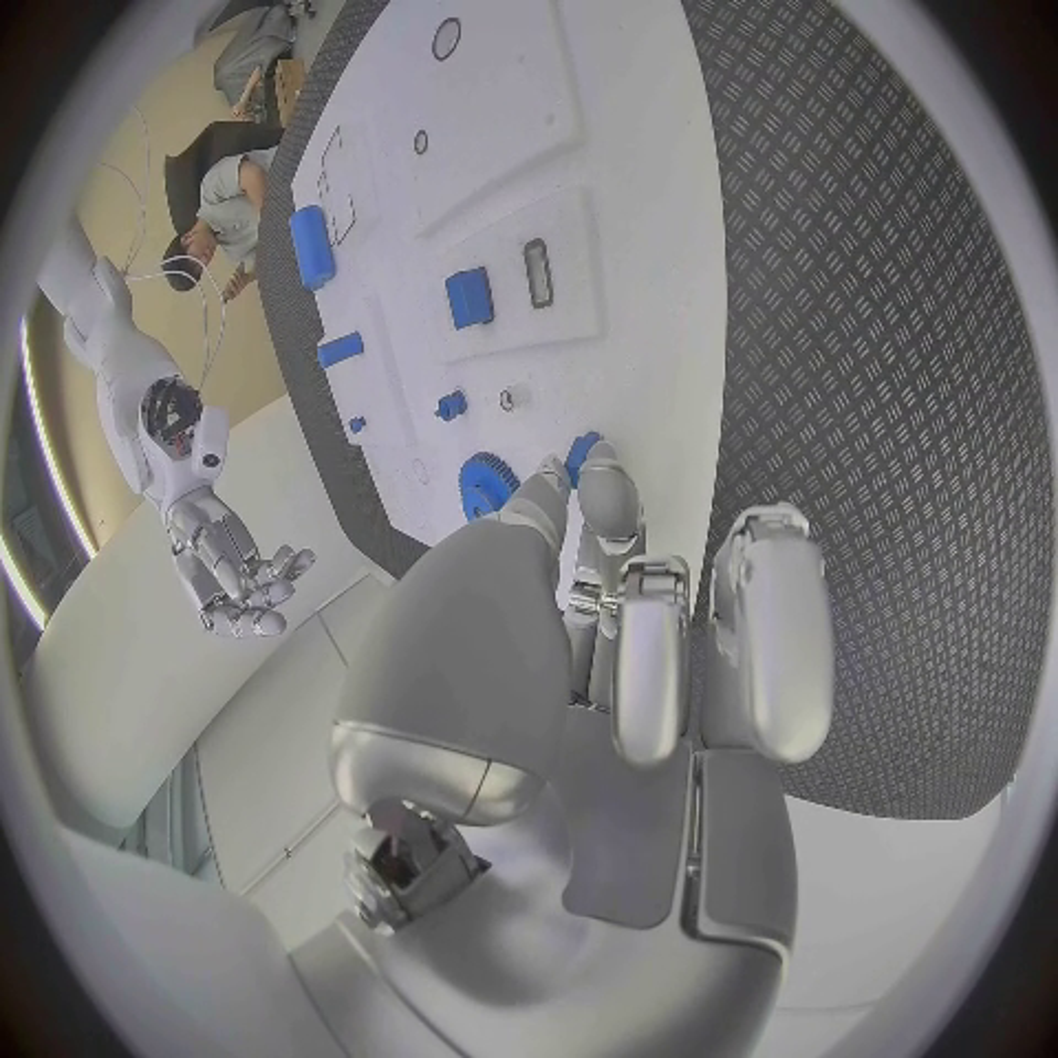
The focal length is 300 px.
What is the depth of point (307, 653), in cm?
113.0
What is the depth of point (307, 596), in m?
1.302
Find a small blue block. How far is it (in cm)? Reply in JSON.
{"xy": [468, 292], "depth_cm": 11.7}
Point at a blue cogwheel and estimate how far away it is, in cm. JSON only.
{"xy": [486, 483], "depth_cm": 19.1}
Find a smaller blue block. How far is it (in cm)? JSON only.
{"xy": [329, 353], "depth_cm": 18.0}
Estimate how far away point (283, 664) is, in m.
1.081
